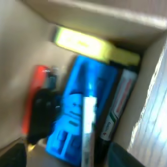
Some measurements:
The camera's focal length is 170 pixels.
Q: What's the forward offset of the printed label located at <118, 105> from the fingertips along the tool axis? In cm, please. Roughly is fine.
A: 10 cm from the fingertips.
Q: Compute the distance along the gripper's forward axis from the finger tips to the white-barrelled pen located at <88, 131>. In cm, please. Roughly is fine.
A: 9 cm more.
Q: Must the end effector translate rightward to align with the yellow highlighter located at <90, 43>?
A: Yes.
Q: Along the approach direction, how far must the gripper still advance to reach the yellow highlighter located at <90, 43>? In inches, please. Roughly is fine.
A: About 6 in.
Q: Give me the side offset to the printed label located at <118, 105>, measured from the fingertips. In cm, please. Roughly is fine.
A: Probably 6 cm to the right.
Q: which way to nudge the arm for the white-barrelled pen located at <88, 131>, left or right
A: Right, as far as I can tell.
